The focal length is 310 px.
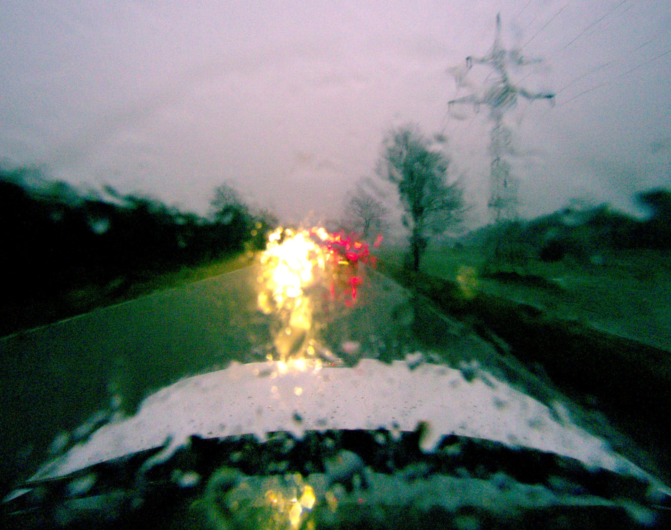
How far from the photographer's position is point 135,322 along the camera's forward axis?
6.23 m

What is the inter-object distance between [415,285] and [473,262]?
10.5ft

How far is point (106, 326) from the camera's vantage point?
19.2 feet

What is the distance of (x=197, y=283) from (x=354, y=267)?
7.49m

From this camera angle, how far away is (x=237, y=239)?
32.4 m

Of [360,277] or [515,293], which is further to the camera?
[515,293]

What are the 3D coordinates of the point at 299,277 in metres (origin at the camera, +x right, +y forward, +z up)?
(-1.64, 14.22, -0.54)

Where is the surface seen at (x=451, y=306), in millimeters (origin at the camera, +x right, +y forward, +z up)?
(2631, 7214, -918)

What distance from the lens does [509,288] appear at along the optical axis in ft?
104

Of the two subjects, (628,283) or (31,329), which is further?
(628,283)

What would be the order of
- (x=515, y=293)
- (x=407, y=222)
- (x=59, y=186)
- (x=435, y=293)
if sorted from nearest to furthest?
1. (x=435, y=293)
2. (x=59, y=186)
3. (x=407, y=222)
4. (x=515, y=293)

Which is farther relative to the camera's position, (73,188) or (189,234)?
(189,234)

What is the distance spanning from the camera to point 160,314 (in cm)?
684

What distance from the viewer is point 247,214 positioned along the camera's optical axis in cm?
3989

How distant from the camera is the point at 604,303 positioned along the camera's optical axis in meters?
23.8

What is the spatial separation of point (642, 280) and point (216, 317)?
1895 inches

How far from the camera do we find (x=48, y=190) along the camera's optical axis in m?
15.5

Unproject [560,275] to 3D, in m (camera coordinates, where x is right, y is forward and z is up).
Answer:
(29.27, 41.26, -1.21)

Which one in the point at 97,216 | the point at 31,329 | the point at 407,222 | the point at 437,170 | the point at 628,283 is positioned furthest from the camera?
the point at 628,283

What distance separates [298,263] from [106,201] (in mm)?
14182

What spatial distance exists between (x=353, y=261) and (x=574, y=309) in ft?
56.2

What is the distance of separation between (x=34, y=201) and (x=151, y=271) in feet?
21.2

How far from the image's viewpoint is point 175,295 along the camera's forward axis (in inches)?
364
